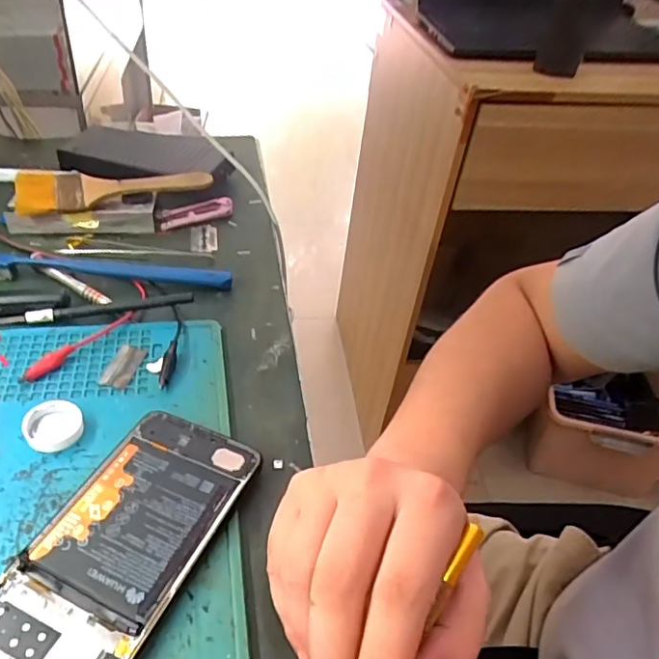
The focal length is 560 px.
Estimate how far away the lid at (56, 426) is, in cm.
31.3
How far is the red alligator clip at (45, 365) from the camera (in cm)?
34.8
